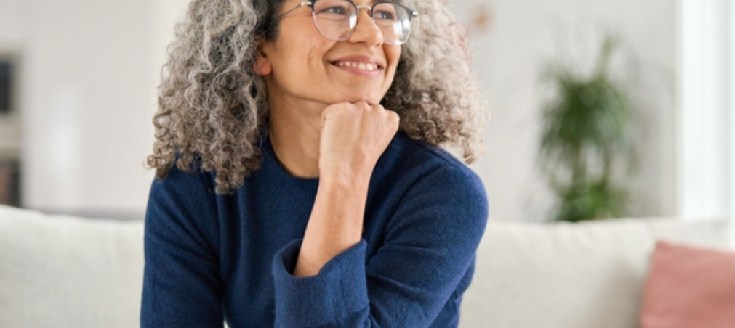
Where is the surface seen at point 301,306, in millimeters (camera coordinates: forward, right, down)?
(1209, -81, 176)

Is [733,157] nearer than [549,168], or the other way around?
[733,157]

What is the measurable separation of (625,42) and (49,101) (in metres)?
4.11

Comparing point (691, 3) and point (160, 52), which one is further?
point (160, 52)

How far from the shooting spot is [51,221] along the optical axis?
1946 mm

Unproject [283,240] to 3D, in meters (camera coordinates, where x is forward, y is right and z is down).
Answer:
(1.44, -0.12, 0.11)

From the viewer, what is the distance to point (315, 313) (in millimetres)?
1203

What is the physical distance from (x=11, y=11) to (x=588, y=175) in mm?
4221

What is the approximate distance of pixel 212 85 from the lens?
146 centimetres

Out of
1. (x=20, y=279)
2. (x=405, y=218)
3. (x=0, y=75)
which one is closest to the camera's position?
(x=405, y=218)

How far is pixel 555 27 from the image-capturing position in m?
4.77

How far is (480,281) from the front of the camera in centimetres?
203

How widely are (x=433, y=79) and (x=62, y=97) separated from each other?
563 cm

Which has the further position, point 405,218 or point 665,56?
point 665,56

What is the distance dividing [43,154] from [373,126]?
5808mm

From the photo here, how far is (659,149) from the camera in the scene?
415cm

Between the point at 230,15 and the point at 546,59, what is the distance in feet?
11.6

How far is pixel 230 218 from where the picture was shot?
1.48 m

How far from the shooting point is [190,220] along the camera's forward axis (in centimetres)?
147

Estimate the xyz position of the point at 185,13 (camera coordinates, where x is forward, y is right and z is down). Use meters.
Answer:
(1.56, -0.29, -0.24)

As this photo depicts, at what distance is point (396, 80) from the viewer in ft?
5.16

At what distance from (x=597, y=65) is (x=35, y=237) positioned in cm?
290

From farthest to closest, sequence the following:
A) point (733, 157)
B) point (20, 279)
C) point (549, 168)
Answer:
point (549, 168)
point (733, 157)
point (20, 279)
